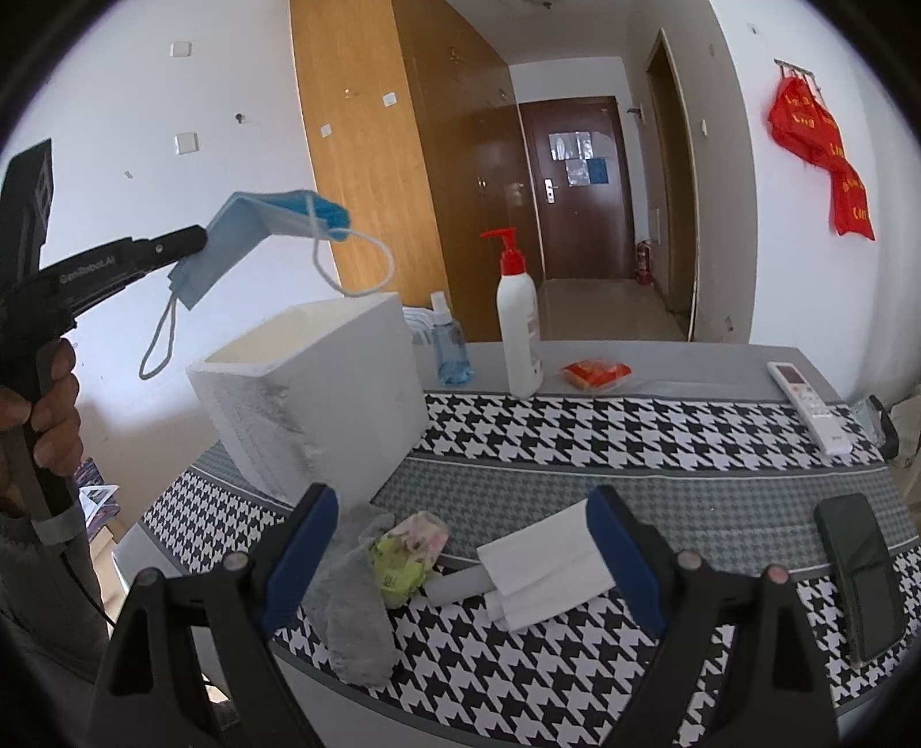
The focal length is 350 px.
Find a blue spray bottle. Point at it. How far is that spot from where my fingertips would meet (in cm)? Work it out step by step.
Where the fingertips would meet: pixel (463, 489), depth ≈ 12.9 cm
Blue spray bottle: pixel (455, 370), depth ≈ 47.7 cm
Forward = object depth - fingertip depth = 47.7 - 12.9 = 34.8 cm
Right of the fingertips ≈ -0.8 cm
Down from the fingertips ≈ -6.5 cm
Straight-line distance = √(forward² + right² + down²) = √(34.8² + (-0.8)² + (-6.5)²) = 35.4 cm
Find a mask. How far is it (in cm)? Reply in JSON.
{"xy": [251, 216], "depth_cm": 19.2}
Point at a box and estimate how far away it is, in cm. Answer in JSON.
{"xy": [318, 396], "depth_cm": 25.1}
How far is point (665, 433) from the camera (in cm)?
31.8
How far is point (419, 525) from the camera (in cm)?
24.1
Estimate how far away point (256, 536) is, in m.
0.292
